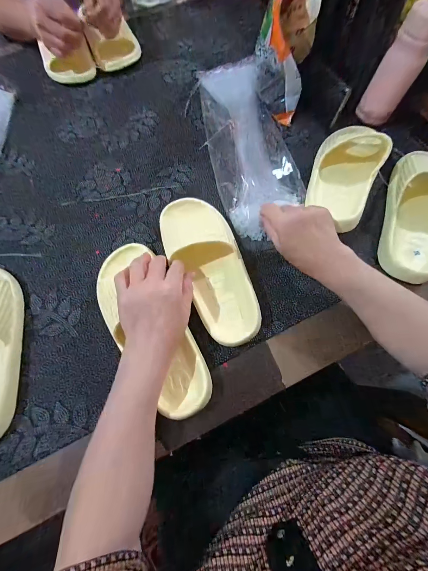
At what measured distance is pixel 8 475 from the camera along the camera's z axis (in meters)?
0.303

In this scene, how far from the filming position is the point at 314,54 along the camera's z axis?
0.463 metres

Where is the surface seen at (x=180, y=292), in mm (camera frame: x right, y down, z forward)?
(-40, 9, 304)

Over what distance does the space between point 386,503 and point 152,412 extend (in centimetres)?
23.5

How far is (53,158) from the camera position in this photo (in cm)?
48.9

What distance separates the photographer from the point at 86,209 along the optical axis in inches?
17.65

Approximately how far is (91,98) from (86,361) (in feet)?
1.846

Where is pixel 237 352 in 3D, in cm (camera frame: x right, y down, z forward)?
(3.2, 9.3, 35.3)

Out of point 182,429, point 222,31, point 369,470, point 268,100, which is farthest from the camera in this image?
point 222,31

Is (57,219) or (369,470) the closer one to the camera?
(369,470)

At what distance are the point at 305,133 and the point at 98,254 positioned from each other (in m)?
0.451

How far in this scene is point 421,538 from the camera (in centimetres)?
19.5

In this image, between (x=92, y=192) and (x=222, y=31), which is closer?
(x=92, y=192)

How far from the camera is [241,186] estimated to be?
442mm

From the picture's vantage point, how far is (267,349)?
13.84 inches

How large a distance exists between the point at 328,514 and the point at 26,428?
356 millimetres

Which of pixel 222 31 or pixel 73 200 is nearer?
pixel 73 200

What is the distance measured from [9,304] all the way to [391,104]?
0.713 meters

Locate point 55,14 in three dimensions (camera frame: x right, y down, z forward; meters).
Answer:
(-0.305, -0.520, 0.490)

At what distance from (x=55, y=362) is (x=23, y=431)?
0.085 m

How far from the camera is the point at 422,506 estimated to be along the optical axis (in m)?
0.204

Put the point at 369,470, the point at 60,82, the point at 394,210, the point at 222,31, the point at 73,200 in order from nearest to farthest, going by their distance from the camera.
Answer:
the point at 369,470 → the point at 394,210 → the point at 73,200 → the point at 60,82 → the point at 222,31

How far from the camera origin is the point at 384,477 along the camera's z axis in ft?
0.778
